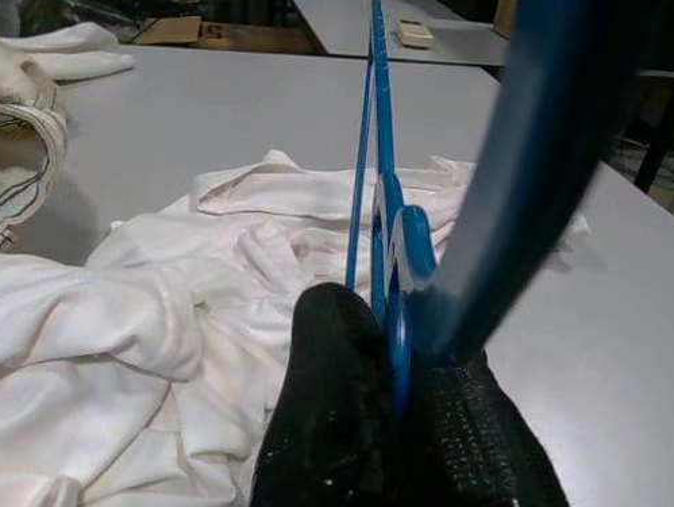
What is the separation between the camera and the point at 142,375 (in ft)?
0.56

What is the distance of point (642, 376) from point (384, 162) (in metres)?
0.23

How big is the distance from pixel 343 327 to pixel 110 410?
0.12 m

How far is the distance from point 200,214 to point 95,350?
0.642ft

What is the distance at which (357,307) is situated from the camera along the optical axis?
79mm

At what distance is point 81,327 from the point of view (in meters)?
0.17

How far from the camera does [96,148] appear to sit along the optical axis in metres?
0.44

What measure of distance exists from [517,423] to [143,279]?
17.7 cm

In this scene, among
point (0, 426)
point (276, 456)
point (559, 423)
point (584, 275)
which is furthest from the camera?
point (584, 275)

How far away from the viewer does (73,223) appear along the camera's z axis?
1.131 feet

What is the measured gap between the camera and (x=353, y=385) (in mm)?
64

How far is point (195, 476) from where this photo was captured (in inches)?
6.52

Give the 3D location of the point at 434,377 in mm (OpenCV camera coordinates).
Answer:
(12, 15, 67)

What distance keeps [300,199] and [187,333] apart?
187 mm

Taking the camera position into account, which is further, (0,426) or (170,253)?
(170,253)

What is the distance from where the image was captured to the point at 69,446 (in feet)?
0.49

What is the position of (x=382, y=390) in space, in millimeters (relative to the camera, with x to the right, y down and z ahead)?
(6, 17, 66)

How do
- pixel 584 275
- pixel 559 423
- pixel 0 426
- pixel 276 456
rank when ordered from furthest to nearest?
1. pixel 584 275
2. pixel 559 423
3. pixel 0 426
4. pixel 276 456

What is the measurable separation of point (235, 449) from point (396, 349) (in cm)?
12.4

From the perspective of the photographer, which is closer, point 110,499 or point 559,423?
point 110,499

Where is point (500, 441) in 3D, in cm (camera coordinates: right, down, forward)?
(1.8, 2.1, 6.0)

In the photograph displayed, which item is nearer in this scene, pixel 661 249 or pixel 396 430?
pixel 396 430

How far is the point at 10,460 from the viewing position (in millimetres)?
142
